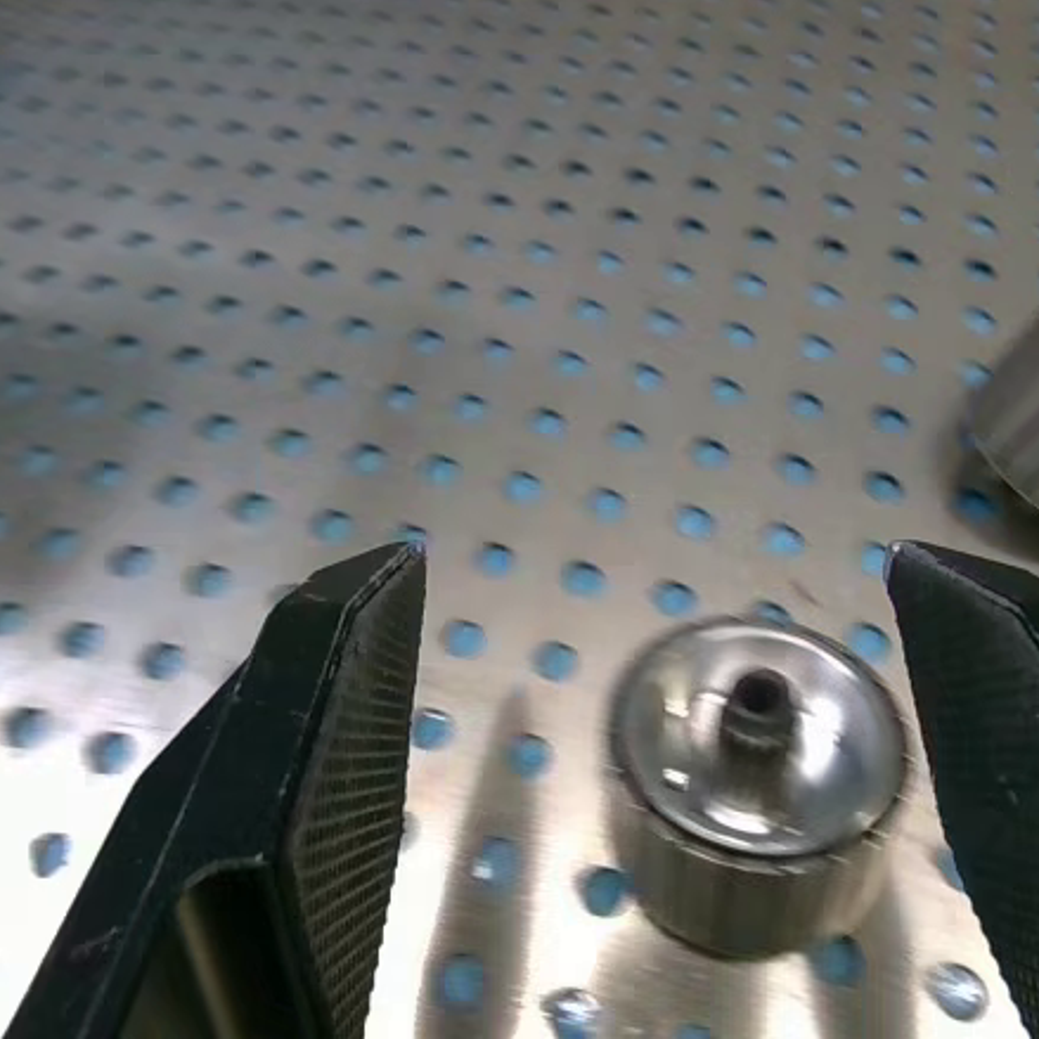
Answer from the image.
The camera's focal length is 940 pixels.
Tell me the width of the roller in the real world.
=> about 1.4 in
What's the z-distance of the roller from the camera?
=> about 4.8 in
